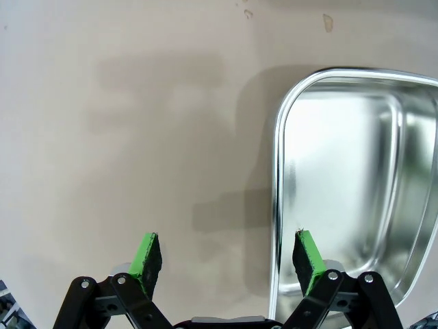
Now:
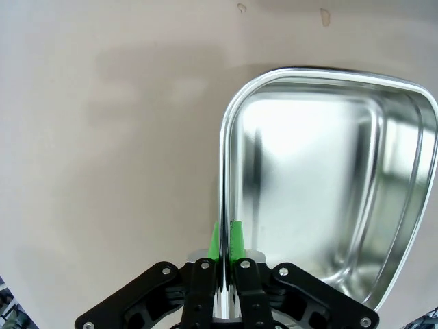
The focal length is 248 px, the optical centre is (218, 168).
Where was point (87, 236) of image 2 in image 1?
[94, 239]
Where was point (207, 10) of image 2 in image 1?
[216, 15]
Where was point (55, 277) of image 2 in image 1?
[60, 281]
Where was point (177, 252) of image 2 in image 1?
[185, 255]
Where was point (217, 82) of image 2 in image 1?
[226, 85]
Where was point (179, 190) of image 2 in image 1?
[188, 192]
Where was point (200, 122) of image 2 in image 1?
[210, 124]
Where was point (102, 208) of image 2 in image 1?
[110, 210]
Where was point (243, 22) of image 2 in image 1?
[252, 26]
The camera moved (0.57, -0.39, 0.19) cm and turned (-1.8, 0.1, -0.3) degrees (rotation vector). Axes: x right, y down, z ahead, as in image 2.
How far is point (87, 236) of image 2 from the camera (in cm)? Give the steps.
Same point in image 1: (94, 239)
Lens distortion: too large to triangulate
Depth ~ 17.8 cm
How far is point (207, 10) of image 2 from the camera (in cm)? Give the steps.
Same point in image 1: (216, 15)
Lens distortion: too large to triangulate
Depth ~ 12.7 cm
